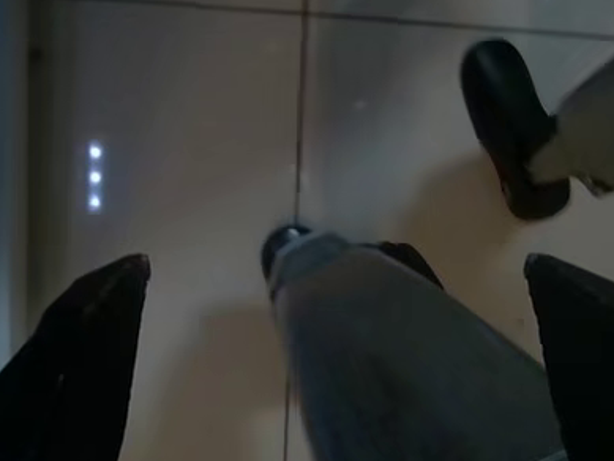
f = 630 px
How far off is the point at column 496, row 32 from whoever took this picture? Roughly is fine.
Around 25 inches.
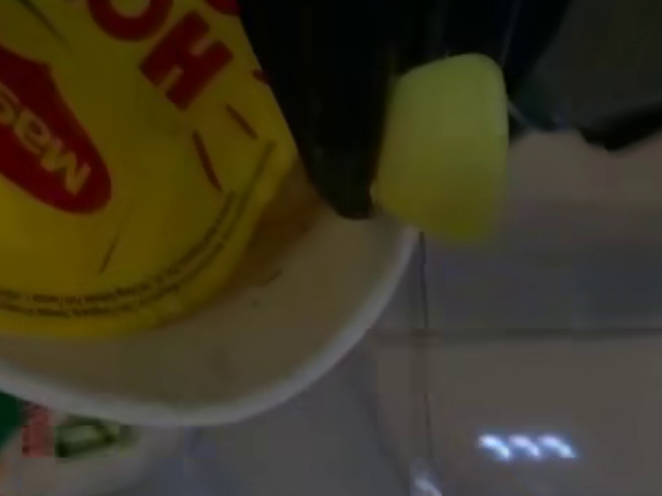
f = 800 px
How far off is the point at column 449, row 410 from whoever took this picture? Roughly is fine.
Around 27 inches.
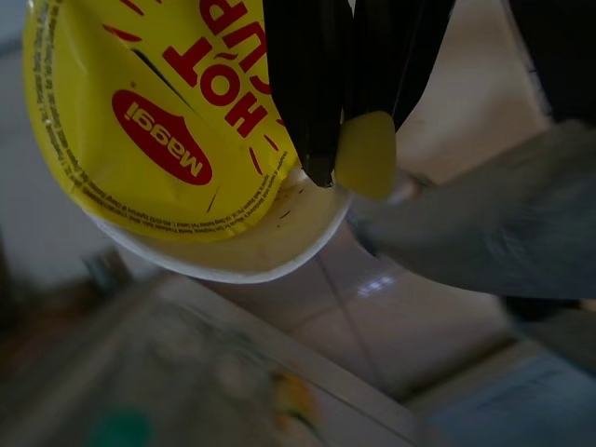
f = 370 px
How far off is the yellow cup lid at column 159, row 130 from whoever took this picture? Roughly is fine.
Around 4 inches.
